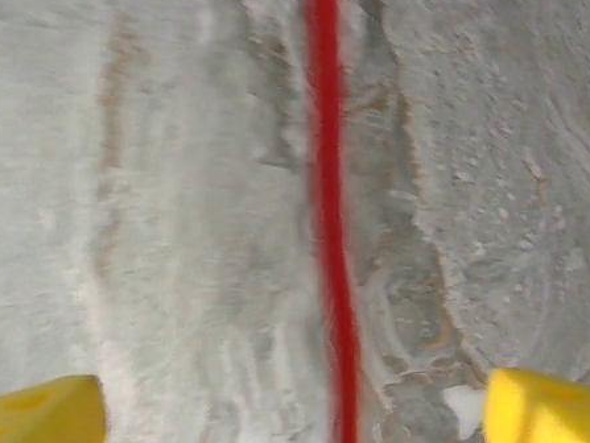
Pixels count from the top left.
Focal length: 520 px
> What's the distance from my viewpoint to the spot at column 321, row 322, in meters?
0.222 meters.
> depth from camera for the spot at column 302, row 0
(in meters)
0.229 meters.
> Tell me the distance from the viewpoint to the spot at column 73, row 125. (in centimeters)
23.5 centimeters.
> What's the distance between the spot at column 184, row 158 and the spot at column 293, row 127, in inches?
2.0 inches.
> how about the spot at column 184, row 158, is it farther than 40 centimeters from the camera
No.
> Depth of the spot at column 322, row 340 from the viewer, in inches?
8.7 inches.
